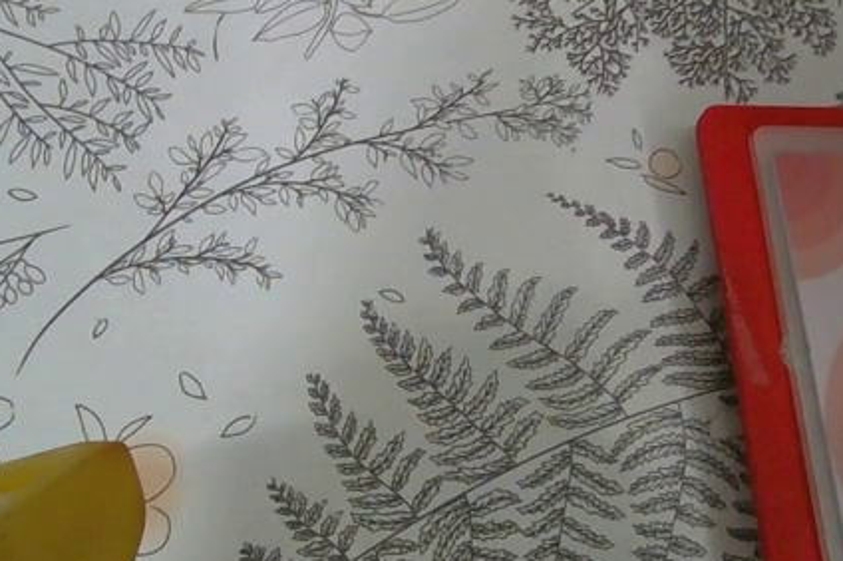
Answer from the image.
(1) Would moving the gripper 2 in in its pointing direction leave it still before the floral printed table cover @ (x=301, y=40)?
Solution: Yes.
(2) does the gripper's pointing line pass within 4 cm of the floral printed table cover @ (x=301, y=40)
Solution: No.
